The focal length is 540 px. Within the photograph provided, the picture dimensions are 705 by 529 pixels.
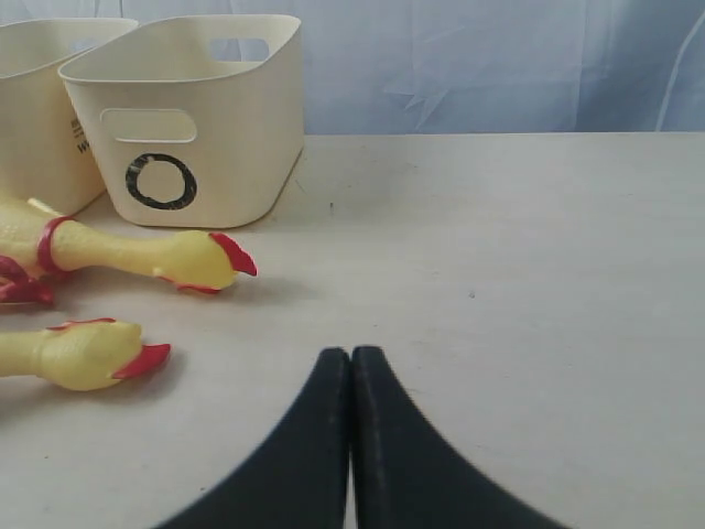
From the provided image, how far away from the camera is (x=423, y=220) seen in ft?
1.66

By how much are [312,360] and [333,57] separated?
53.5 cm

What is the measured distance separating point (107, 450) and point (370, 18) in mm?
620

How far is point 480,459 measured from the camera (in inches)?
11.78

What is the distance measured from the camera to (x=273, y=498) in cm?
6.5

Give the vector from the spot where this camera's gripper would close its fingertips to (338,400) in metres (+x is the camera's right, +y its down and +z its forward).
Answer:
(-0.002, -0.005, -0.028)

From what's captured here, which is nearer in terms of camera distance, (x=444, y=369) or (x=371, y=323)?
(x=444, y=369)

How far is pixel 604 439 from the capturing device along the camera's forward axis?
30.6cm

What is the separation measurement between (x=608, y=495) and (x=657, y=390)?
0.09 meters

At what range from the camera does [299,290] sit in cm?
42.9

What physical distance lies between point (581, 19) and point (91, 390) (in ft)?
2.26

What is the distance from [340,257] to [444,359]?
14.1cm

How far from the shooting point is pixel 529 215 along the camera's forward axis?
508 mm

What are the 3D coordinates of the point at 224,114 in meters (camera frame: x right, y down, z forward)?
(-0.102, -0.102, 0.435)

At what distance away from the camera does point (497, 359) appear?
35.8cm

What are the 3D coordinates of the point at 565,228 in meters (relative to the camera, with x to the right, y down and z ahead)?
(0.190, -0.012, 0.485)

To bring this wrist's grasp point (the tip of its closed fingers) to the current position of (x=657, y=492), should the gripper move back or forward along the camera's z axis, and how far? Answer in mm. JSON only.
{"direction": "forward", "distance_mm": 159}

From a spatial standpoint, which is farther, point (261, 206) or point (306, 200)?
point (306, 200)

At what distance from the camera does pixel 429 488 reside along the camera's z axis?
67 mm

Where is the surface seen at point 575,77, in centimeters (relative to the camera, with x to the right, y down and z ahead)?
(30.1, -22.1, 73.7)

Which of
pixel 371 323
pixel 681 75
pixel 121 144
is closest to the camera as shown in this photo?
pixel 371 323

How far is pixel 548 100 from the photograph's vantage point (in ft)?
2.48

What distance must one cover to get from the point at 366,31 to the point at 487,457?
608mm

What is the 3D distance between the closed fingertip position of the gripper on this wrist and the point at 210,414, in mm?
240

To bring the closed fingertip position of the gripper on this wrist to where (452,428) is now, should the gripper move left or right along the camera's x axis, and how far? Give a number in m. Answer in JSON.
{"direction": "right", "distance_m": 0.059}

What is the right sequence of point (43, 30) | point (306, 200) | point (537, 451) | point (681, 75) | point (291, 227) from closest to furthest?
point (537, 451), point (291, 227), point (306, 200), point (43, 30), point (681, 75)

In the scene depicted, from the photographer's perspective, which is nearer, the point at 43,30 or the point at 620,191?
the point at 620,191
